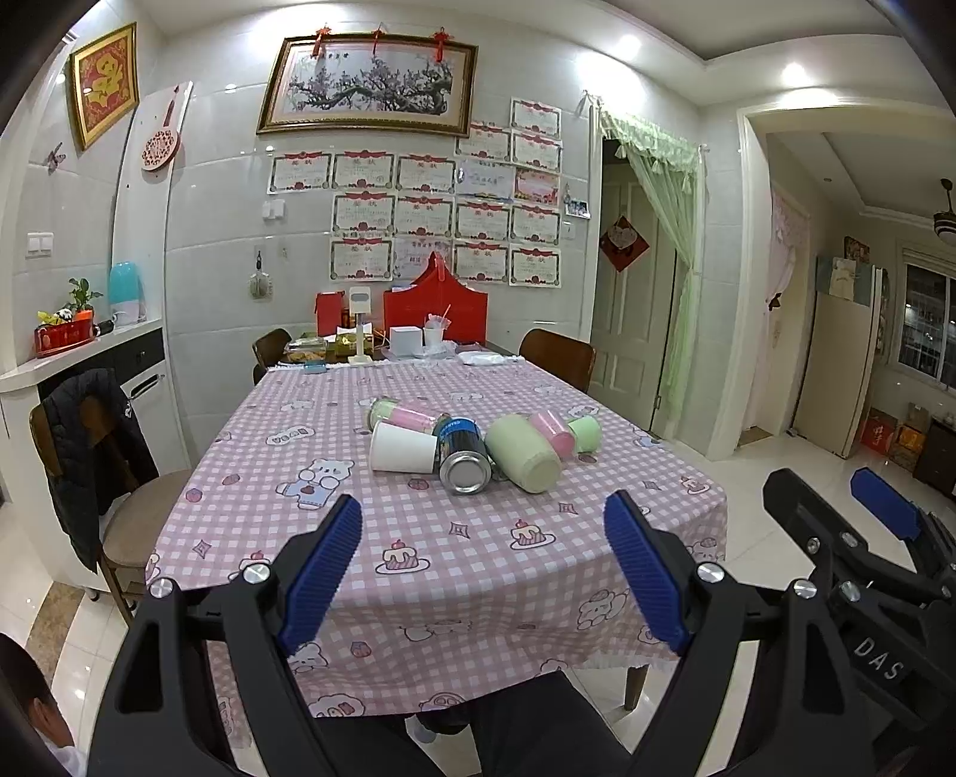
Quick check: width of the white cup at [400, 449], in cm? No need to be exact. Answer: About 6 centimetres.
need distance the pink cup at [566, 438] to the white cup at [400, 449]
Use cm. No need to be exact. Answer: About 25 centimetres.
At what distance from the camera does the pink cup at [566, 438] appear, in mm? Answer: About 559 millimetres.
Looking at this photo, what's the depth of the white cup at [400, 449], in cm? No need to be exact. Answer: About 48 centimetres.
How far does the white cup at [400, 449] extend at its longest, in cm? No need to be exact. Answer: About 9 centimetres.
